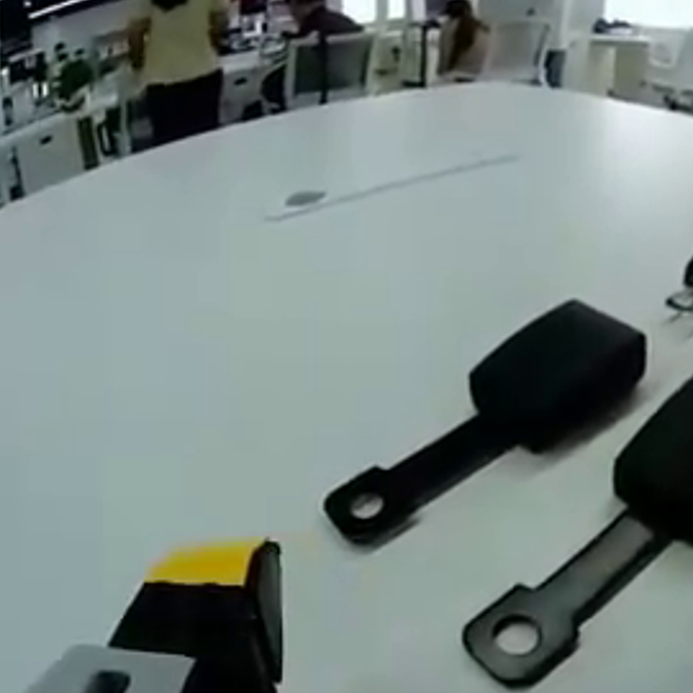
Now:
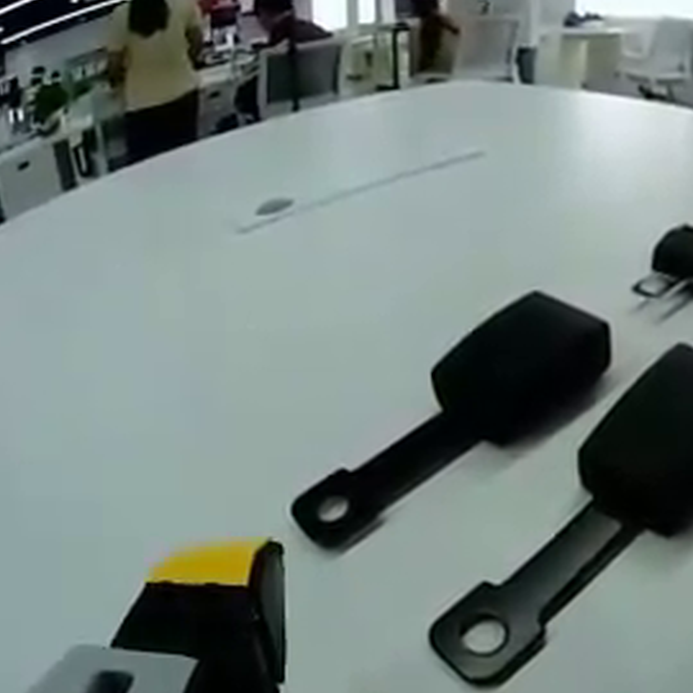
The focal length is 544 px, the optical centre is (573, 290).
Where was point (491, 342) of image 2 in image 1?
[529, 348]
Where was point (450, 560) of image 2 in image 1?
[484, 562]
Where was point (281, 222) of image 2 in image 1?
[309, 215]
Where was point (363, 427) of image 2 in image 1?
[396, 425]
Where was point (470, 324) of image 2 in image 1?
[509, 330]
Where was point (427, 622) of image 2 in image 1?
[460, 623]
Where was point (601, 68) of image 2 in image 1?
[628, 76]
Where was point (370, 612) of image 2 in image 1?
[402, 610]
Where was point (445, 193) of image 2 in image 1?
[477, 195]
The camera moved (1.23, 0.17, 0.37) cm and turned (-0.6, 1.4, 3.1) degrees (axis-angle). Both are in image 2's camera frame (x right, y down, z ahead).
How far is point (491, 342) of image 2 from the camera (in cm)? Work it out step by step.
Same point in image 1: (529, 348)
Lens distortion: small
Corrected for the turn = (529, 348) rotated by (0.6, -1.4, -3.1) degrees = (519, 345)
Parallax in x = 519 - 491 = 28 px
Pixels from centre = 519 - 573 = -54 px
Depth = (focal length * move right - pixels from centre * move ahead) / parallax = (544 * 1.23 - (-54) * 0.37) / 28 = (669.12 - (-19.98)) / 28 = 689.1 / 28 = 24.6 cm
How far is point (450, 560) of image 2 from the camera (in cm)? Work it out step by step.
Same point in image 1: (484, 562)
Lens distortion: too large to triangulate
Estimated depth: about 17.3 cm
